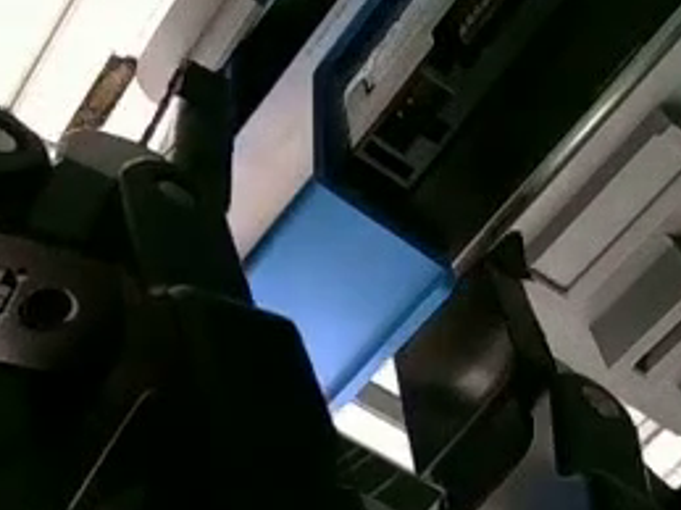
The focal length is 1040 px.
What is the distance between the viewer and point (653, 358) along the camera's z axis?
0.29 meters

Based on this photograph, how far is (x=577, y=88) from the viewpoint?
12.0cm

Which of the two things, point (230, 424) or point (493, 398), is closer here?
point (230, 424)

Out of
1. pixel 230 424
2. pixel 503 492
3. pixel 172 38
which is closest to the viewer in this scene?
pixel 230 424

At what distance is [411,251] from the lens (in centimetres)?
12.5

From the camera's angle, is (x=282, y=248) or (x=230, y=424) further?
(x=282, y=248)

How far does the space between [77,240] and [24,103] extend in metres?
0.19

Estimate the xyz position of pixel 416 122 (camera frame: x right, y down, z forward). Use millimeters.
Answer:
(9, -15, 122)

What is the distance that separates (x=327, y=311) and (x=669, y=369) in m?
0.20

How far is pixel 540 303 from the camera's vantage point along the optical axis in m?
0.30

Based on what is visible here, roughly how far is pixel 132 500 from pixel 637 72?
0.08 metres

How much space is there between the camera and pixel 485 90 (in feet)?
0.39

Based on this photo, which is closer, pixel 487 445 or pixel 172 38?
pixel 487 445

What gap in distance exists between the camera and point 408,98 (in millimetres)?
120

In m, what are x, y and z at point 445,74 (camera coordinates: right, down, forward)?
(0.012, -0.020, 0.119)

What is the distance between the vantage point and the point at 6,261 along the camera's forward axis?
9.6 centimetres

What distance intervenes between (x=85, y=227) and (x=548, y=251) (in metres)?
0.20

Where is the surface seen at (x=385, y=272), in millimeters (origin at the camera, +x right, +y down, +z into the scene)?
(5, 2, 127)

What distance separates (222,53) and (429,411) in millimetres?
127

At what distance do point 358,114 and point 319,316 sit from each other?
0.99 inches

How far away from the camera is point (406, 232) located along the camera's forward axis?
12.6 centimetres

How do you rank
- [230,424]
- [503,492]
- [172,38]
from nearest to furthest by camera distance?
1. [230,424]
2. [503,492]
3. [172,38]

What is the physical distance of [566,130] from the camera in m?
0.12
